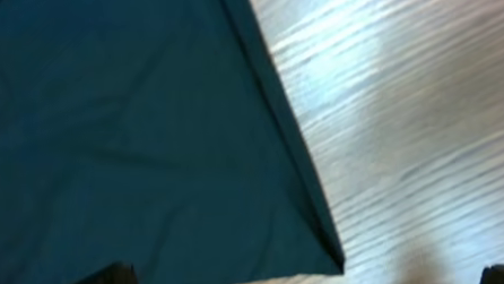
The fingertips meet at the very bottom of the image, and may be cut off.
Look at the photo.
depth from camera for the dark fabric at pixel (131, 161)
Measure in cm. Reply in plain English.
The camera is separated from the dark fabric at pixel (131, 161) by 40.4 cm.
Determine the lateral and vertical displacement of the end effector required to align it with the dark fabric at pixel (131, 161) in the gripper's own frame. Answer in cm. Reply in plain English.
In the gripper's own frame, pointing the fingers straight at the dark fabric at pixel (131, 161) calls for a shift of 19.7 cm to the left and 11.0 cm down.
